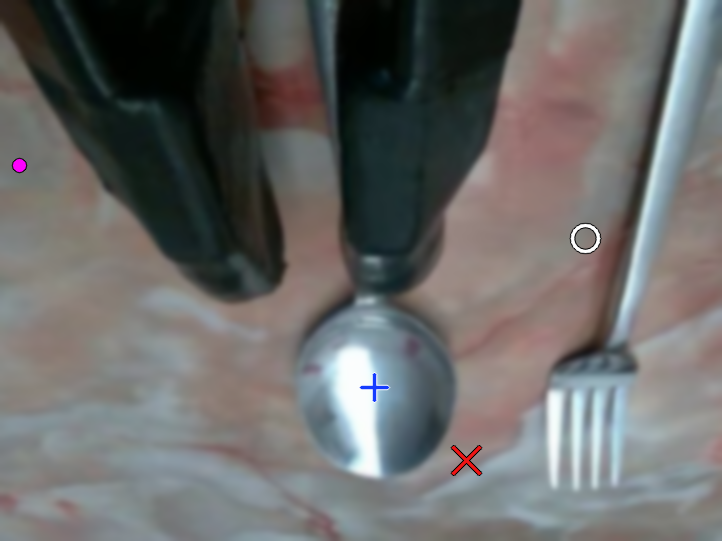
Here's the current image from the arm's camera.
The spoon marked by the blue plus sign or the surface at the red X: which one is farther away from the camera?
The more distant is the surface at the red X.
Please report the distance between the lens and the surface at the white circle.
About 127 millimeters from the camera.
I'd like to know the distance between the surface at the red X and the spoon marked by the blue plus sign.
~65 millimeters
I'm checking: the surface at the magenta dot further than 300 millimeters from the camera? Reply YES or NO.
NO.
